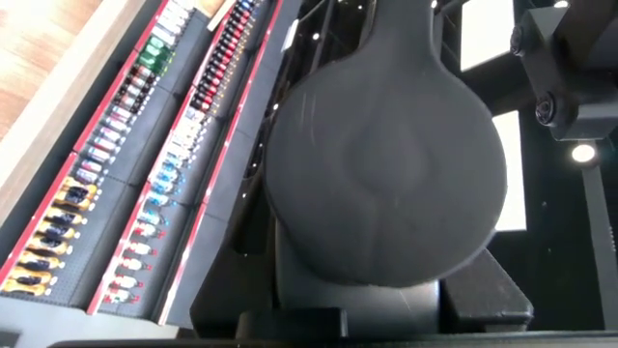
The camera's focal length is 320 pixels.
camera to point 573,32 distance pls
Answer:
Maybe 18 centimeters.
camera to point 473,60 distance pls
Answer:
Maybe 311 centimeters.
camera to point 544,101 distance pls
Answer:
Maybe 20 centimeters.
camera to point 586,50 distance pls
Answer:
Maybe 17 centimeters.
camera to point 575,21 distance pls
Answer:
Maybe 18 centimeters.
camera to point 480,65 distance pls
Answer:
Maybe 305 centimeters.
